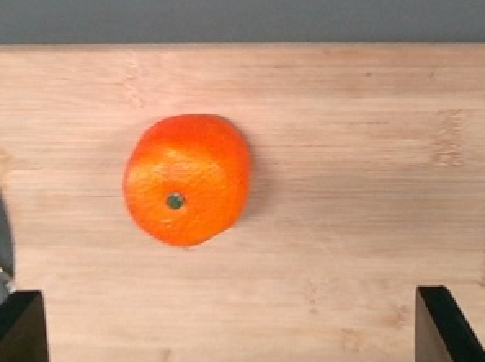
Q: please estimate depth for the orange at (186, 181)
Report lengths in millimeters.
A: 324 mm
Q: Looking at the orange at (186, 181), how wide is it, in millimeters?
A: 66 mm
